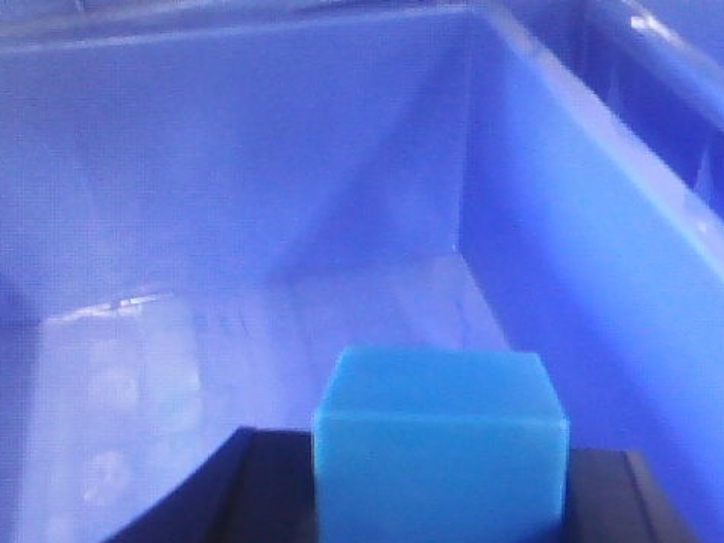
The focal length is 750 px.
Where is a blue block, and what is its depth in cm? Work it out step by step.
Location: (440, 446)
Edge pixels: (317, 489), (562, 495)
Size in pixels = sqrt((562 - 317)**2 + (495 - 489)**2) = 245 px
Real size ~ 3.1 cm
Depth = focal length * real size / size in pixels = 750 * 3.1 / 245 = 9.5 cm
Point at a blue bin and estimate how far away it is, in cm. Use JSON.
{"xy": [184, 226], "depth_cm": 45.6}
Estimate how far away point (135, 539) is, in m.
0.081
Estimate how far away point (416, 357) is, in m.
0.111
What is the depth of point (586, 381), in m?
0.351
